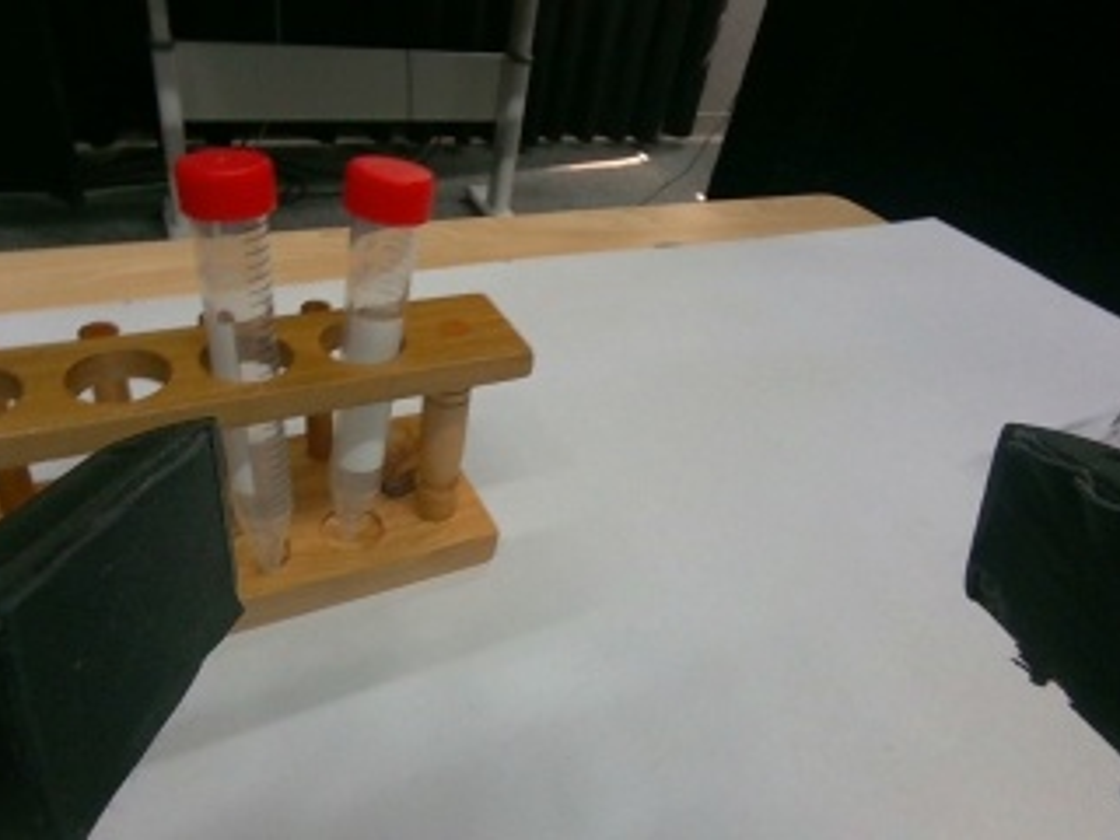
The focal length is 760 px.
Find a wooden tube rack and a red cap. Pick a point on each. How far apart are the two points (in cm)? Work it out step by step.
Wooden tube rack: pixel (47, 393), depth ~ 16.9 cm
Red cap: pixel (386, 183), depth ~ 17.5 cm
Gap in the image plane ~ 8.9 cm
Depth gap = 17.5 - 16.9 = 0.6 cm
Distance = sqrt(gap in the image plane**2 + depth gap**2) = sqrt(8.9**2 + 0.6**2) = 8.9 cm
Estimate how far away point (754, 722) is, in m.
0.23
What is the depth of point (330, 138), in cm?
212.5
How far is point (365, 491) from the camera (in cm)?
23.0
